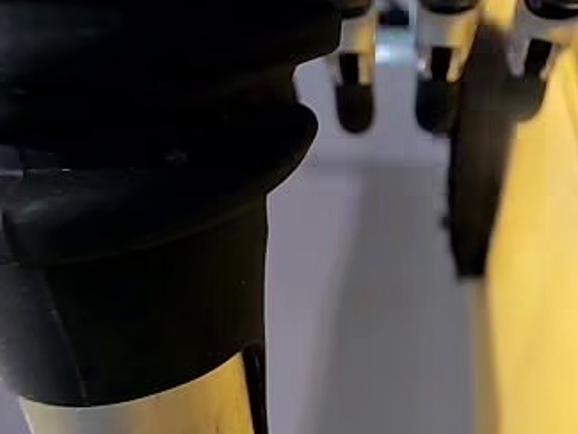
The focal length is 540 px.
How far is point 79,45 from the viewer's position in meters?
0.053

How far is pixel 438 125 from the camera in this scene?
7.34 inches

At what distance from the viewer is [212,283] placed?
7.4cm

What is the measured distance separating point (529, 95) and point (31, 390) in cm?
13.5

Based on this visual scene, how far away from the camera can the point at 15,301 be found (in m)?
0.068

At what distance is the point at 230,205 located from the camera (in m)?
0.065

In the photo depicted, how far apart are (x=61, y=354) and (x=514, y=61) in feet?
0.412

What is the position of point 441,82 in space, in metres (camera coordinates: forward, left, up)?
(0.169, -0.050, 0.044)

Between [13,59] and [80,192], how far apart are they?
0.047 feet

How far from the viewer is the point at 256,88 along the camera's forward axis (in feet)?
0.212

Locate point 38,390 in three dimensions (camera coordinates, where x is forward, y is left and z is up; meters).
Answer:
(0.077, 0.032, -0.023)

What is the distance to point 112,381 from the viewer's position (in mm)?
75

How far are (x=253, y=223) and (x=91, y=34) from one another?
0.033 metres

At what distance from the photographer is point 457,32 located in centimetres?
15.0

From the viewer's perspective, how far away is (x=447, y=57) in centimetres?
15.9

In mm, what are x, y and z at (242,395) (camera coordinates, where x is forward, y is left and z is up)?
(89, 7, -29)

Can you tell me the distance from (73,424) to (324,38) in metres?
0.062
